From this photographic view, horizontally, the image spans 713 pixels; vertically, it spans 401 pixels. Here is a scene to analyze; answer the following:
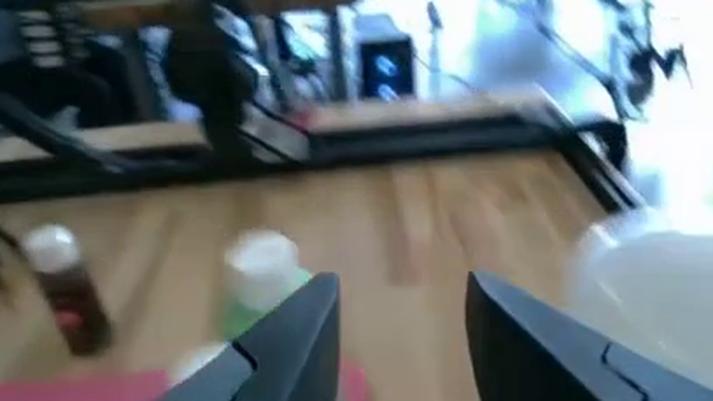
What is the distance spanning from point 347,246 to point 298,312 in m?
0.43

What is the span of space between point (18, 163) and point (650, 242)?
69.7cm

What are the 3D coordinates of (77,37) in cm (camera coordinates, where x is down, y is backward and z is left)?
(-47.3, -165.8, 80.8)

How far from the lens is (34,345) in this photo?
0.43 metres

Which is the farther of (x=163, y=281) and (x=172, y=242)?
(x=172, y=242)

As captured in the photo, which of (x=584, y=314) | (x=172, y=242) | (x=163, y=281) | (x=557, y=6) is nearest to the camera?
(x=584, y=314)

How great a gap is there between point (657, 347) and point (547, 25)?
3980 millimetres

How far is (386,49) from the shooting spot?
230.6cm

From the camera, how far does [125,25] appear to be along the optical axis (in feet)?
5.21

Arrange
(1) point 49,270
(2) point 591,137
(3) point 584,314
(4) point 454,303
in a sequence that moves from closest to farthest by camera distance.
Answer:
(3) point 584,314 < (1) point 49,270 < (4) point 454,303 < (2) point 591,137

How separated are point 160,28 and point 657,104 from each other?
1.98 meters

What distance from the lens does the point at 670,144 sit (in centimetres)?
236.2

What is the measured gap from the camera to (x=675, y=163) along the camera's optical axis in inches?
87.42

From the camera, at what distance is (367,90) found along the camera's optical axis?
2.37 m

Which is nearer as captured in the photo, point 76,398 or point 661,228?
point 661,228

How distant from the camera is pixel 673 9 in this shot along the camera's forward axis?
3.73 metres

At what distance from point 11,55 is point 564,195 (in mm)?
1696

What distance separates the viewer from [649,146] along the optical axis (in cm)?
236.5

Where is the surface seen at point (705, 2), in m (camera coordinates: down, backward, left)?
(-1.329, -3.791, -2.345)

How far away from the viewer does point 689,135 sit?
2.40m

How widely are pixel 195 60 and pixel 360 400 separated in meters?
0.39

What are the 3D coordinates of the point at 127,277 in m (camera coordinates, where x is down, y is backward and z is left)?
(0.068, -0.500, 0.201)

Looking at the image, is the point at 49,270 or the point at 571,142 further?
the point at 571,142
